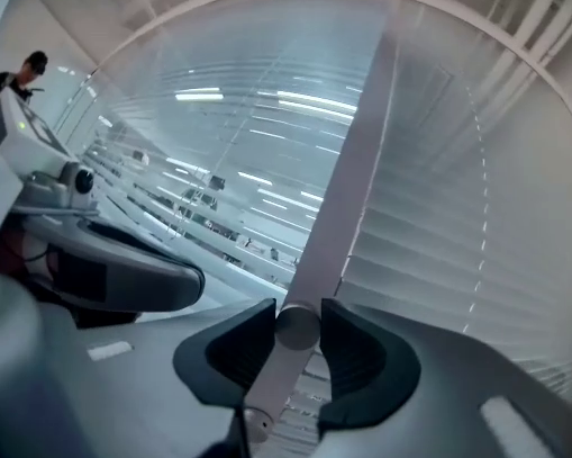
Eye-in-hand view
Less than 0.08 meters between the lens and the tilt wand at <350, 162>? (Y/N)
Answer:
N
Less than 0.2 meters between the lens and the point at <369, 179>? (Y/N)
Answer:
Y
Less than 0.4 meters between the lens and the point at <219, 200>? (Y/N)
Answer:
Y
Less than 0.3 meters between the lens and the point at <314, 241>? (Y/N)
Answer:
Y
Less than 0.29 meters between the lens and the point at <247, 149>? (Y/N)
Answer:
Y
Less than 0.33 meters between the lens and the point at <247, 197>? (Y/N)
Answer:
Y
What's the z-distance of the point at <199, 204> from the camera? Measure in m.
Answer:
0.189
